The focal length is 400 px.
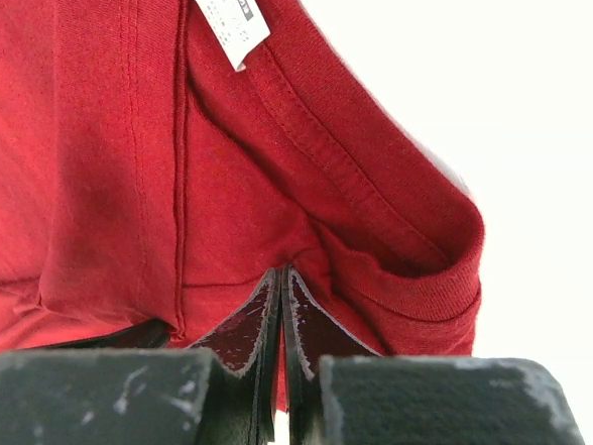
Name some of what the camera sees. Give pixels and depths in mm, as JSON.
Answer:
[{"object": "collar", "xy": [373, 209], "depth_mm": 122}, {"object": "white tag", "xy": [230, 7], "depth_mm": 109}]

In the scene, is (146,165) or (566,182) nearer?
(566,182)

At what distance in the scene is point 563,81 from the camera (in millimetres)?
88

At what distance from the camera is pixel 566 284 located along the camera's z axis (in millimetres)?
109

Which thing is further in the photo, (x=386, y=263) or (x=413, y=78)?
(x=386, y=263)

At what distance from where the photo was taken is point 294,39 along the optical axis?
4.35 inches

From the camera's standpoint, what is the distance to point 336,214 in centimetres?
13.0

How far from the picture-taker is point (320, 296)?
0.139 m

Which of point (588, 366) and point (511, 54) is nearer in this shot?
point (511, 54)

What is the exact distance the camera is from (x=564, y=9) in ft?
0.272

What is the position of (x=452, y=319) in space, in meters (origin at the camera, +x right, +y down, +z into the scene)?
(0.048, 0.030, 0.122)

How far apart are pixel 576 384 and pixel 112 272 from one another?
0.645 ft

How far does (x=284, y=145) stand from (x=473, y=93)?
5.6cm

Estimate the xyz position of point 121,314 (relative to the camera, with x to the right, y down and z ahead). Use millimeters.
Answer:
(-94, 50, 211)

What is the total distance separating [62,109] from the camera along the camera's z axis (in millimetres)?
153

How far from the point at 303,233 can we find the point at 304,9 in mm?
69

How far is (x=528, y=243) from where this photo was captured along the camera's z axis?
10.8cm
